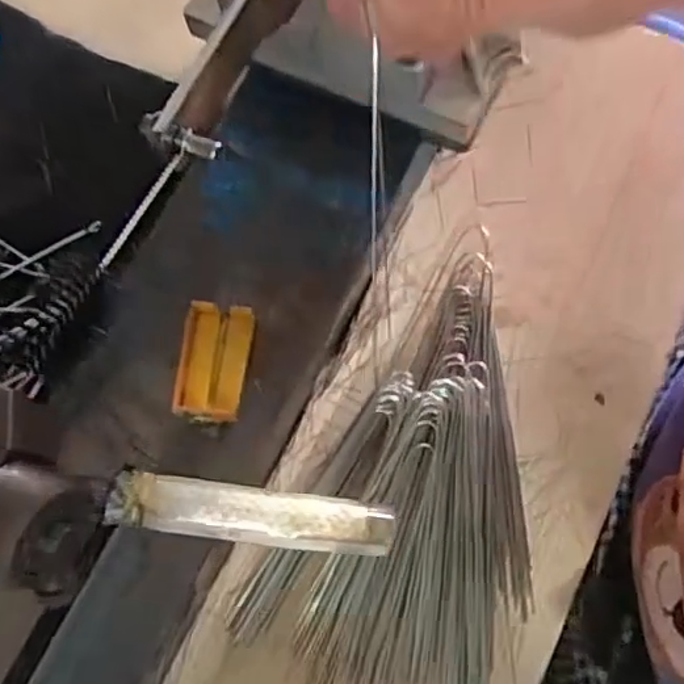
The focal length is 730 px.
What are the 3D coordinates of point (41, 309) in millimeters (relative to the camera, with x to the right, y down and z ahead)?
(-153, -16, 389)

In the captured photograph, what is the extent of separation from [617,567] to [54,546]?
253 millimetres

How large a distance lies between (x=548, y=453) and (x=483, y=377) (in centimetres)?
5.1

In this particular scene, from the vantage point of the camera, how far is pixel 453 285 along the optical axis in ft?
1.294

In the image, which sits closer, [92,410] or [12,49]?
[92,410]

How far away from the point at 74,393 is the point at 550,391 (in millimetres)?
235

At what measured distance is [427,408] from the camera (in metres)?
0.349

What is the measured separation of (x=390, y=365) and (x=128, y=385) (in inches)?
5.19

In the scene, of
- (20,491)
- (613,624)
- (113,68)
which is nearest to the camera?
(20,491)

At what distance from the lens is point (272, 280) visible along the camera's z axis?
37.6 cm

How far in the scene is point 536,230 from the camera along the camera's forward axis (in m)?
0.409

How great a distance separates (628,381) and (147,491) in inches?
10.09

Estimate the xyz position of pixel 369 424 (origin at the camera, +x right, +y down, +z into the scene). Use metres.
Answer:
(0.014, 0.042, 0.362)

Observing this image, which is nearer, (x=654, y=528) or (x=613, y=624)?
(x=654, y=528)

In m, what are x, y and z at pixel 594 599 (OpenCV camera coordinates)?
(0.123, 0.125, 0.340)

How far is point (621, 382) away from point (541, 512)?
3.19 inches

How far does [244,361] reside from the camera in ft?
1.117

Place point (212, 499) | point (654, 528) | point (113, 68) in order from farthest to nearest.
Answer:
point (113, 68), point (654, 528), point (212, 499)

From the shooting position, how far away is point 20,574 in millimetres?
208

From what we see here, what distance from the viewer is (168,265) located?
36.7cm

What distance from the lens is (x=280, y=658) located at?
345mm

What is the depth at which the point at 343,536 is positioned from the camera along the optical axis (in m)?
0.242

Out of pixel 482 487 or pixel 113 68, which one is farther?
pixel 113 68
